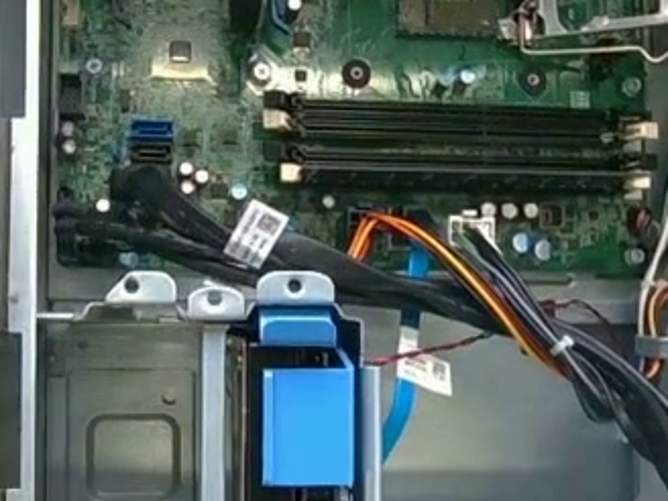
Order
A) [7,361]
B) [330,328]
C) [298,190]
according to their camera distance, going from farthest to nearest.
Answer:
[298,190], [330,328], [7,361]

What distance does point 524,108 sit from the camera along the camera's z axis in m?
0.340

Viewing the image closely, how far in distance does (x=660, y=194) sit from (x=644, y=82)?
48mm

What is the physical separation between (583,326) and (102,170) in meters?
0.209

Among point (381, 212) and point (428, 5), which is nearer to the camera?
point (381, 212)

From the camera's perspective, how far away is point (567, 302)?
343mm

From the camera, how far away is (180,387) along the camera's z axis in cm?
32.5

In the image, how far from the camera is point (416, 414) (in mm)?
345

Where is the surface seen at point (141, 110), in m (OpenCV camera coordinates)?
(-0.076, -0.055, 0.318)

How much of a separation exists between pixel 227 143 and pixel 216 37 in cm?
4.3

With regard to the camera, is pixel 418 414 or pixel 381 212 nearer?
pixel 381 212

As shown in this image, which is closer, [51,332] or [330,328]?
[330,328]

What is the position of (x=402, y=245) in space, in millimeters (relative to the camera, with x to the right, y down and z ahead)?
(26, -2, 323)

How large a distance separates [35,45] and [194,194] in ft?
0.505

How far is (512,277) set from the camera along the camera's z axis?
28.9 cm

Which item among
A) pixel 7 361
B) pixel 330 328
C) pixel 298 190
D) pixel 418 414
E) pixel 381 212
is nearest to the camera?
pixel 7 361

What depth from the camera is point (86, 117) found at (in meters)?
0.313

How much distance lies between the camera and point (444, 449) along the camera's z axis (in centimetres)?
34.6

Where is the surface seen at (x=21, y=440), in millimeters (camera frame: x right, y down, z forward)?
(-63, 39, 157)

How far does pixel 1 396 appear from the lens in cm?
15.6

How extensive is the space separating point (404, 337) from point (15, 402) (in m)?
0.154

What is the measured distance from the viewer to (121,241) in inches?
10.59

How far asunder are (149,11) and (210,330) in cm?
18.8
